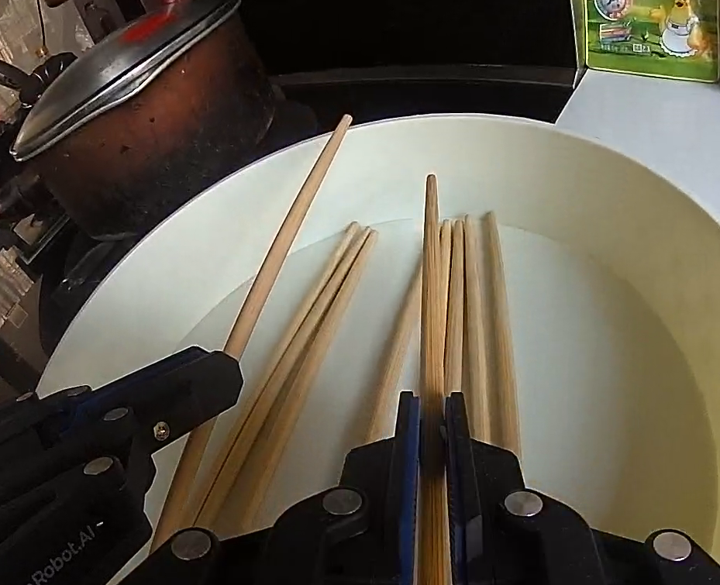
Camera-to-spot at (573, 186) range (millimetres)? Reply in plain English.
Around 183 millimetres.
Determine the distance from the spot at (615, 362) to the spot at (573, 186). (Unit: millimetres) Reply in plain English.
Just about 76 millimetres.
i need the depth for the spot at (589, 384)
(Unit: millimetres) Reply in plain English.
I'd estimate 161 millimetres.
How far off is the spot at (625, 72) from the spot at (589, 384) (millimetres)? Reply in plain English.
332 millimetres or so.
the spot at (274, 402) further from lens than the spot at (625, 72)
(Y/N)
N
